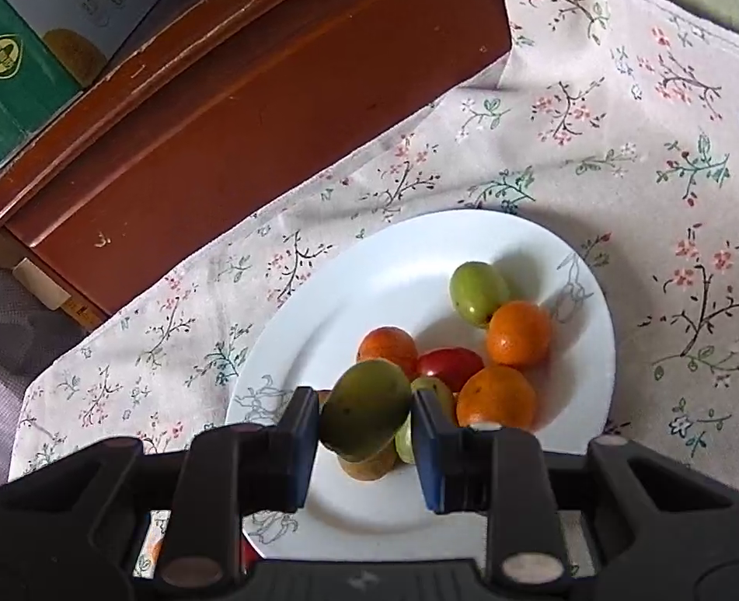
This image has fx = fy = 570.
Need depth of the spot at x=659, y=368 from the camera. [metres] 0.216 metres
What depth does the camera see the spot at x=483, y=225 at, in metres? 0.301 metres
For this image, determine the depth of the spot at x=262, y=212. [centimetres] 42.7 centimetres
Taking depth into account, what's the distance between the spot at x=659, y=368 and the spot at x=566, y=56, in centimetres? 21.8 centimetres
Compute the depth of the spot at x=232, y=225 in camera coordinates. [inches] 17.2 inches
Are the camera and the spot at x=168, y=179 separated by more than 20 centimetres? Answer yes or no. yes
